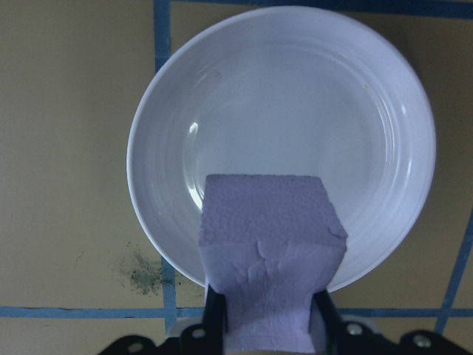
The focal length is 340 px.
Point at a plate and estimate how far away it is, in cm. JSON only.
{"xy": [290, 90], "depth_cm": 22.5}
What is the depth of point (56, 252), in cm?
26.2
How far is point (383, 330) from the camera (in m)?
0.306
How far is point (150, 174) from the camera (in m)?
0.228
